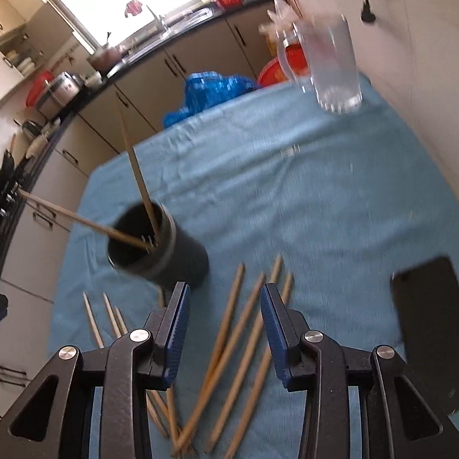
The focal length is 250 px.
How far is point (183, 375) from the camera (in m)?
0.244
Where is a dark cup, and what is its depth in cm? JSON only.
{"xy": [178, 259], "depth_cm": 25.3}
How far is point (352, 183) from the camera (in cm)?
27.1
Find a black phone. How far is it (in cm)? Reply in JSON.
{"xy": [426, 292], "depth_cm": 16.9}
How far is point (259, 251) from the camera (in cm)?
28.6
